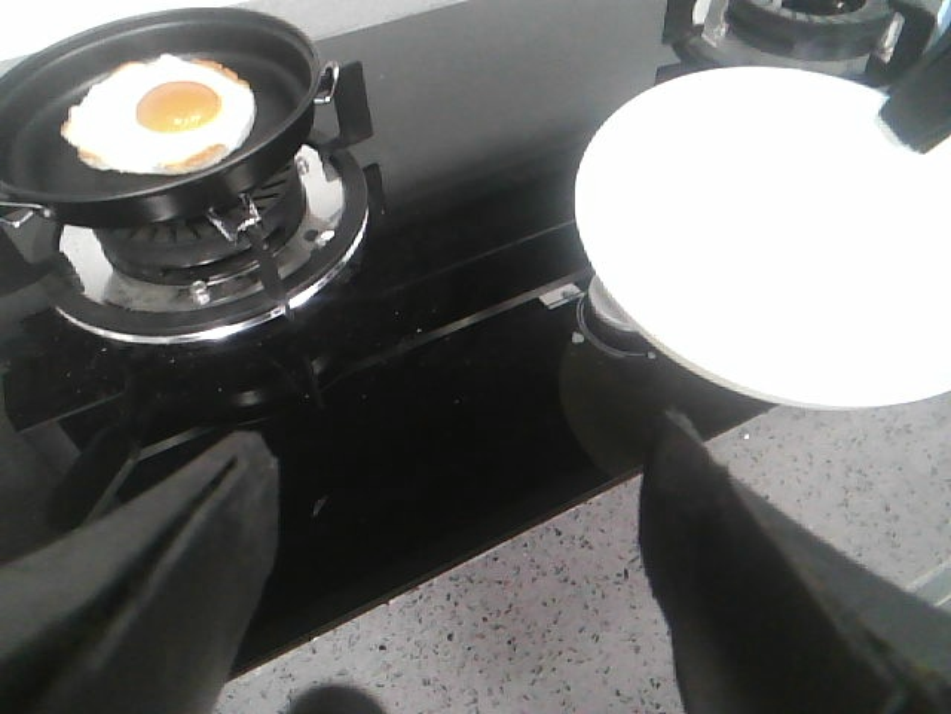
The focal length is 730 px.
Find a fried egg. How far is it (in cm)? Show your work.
Location: (167, 115)
Opposite edges: (69, 114), (254, 114)
Apparent size = 254 − 69 = 185 px
Physical size ≈ 9.2 cm
Depth = focal length × physical size / apparent size = 730 × 9.2 / 185 = 36.3 cm
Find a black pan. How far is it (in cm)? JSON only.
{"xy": [272, 55], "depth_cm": 38.1}
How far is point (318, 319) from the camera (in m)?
0.359
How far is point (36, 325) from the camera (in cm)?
36.4
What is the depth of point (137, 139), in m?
0.343
